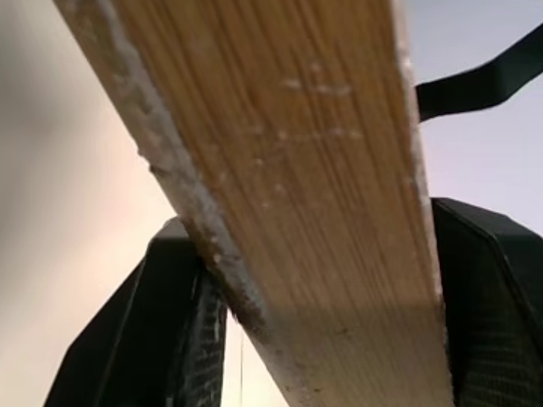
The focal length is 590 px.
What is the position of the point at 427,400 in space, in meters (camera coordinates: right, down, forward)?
(0.023, 0.029, 0.086)

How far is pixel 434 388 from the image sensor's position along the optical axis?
0.083 meters

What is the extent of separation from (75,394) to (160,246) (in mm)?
21

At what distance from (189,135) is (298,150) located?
0.037 ft

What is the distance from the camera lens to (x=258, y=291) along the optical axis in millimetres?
74

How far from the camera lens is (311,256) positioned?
6.8 centimetres

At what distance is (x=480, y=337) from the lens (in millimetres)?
70

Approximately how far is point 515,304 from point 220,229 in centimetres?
3.3

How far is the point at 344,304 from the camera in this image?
0.072 meters

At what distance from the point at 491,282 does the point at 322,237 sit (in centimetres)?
2.0

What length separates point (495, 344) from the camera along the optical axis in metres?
0.066

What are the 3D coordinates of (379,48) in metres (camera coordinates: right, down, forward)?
(0.011, -0.015, 0.058)

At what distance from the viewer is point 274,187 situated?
0.063 metres

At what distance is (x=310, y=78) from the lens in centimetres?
5.7

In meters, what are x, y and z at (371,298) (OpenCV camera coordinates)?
(0.012, 0.011, 0.071)

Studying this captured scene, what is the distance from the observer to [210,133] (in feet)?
0.200

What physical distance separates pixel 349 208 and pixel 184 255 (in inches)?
0.87
